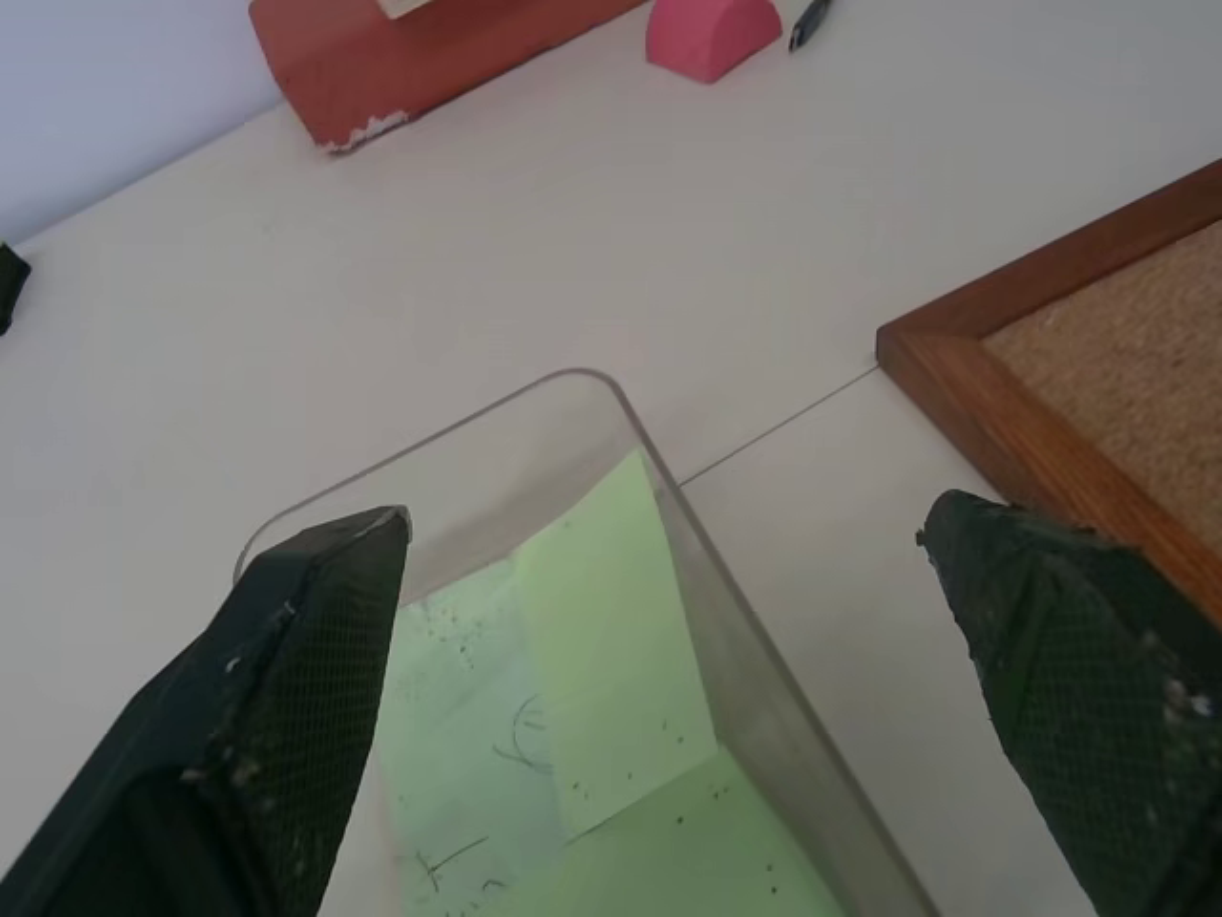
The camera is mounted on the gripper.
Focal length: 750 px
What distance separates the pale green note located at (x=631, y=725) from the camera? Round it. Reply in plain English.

The pale green note located at (x=631, y=725) has a depth from the camera of 7 in.

